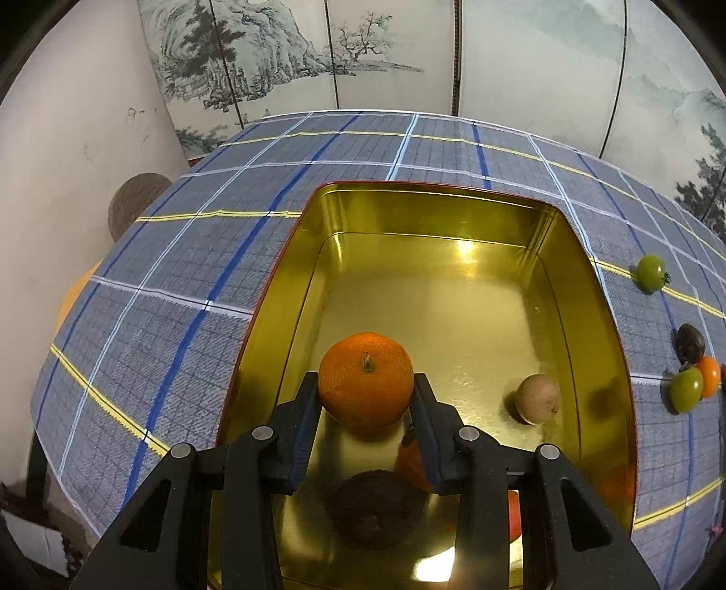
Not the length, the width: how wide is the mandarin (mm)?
Around 39 mm
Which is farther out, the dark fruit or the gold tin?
The gold tin
